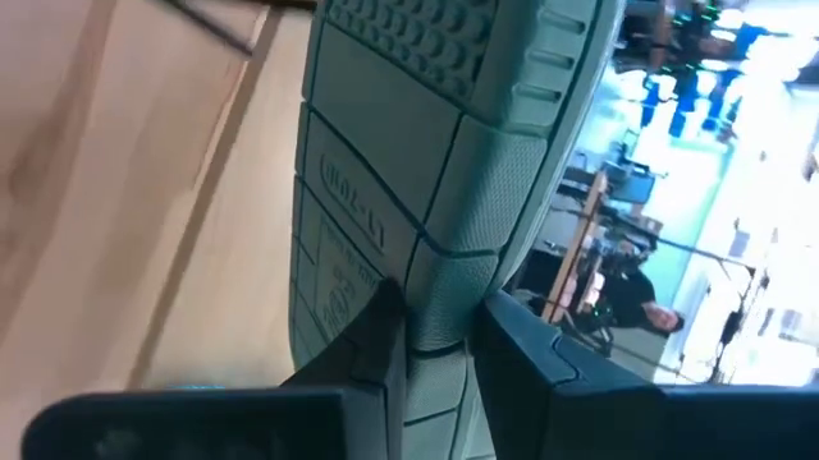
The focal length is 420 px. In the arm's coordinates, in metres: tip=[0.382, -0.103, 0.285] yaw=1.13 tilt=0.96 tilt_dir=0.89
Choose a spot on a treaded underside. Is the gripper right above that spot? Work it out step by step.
Treaded underside: at (384, 168)
Where the gripper would land: (349, 256)
Error right in the picture ≈ 0.001 m
Error up in the picture ≈ 0.031 m
Picture right, in the arm's axes = (cos(yaw), sin(yaw)) = (cos(1.13), sin(1.13)) = (0.427, 0.904)
Picture up, in the arm's axes = (-sin(yaw), cos(yaw)) = (-0.904, 0.427)
Move = error right × picture right + error up × picture up = 0.001 × (0.427, 0.904) + 0.031 × (-0.904, 0.427) = (-0.028, 0.014) m
Target = tip + move = (0.382, -0.103) + (-0.028, 0.014) = (0.354, -0.089) m
Distance to move = √((-0.028)² + 0.014²) = 0.031 m
Lined up (within 0.02 m)? 0.031 ≥ 0.02, so no
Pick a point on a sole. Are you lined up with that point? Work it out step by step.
Sole: at (435, 302)
Where the gripper would land: (349, 256)
Error right in the picture ≈ -0.014 m (measured in the arm's xy plane; from this camera angle, the point appears right of the landing spot)
Error up in the picture ≈ 0.012 m (measured in the arm's xy plane; from this camera angle, the point appears below the landing spot)
Picture right, in the arm's axes = (cos(yaw), sin(yaw)) = (cos(1.13), sin(1.13)) = (0.427, 0.904)
Picture up, in the arm's axes = (-sin(yaw), cos(yaw)) = (-0.904, 0.427)
Move = error right × picture right + error up × picture up = -0.014 × (0.427, 0.904) + 0.012 × (-0.904, 0.427) = (-0.017, -0.008) m
Target = tip + move = (0.382, -0.103) + (-0.017, -0.008) = (0.365, -0.111) m
Distance to move = √((-0.017)² + (-0.008)²) = 0.019 m
Lined up (within 0.02 m)? 0.019 < 0.02, so yes
